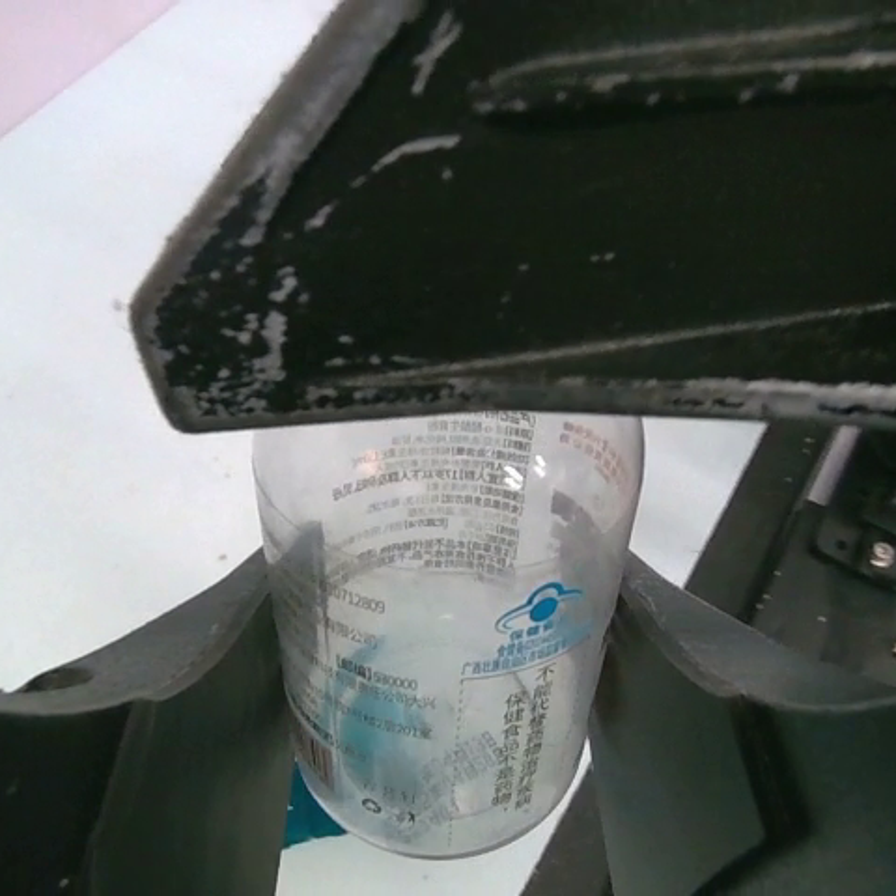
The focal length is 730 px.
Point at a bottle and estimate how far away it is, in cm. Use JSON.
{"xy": [445, 551], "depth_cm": 8.8}
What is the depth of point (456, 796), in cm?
9.9
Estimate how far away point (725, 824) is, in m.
0.07
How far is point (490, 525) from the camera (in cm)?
8.8
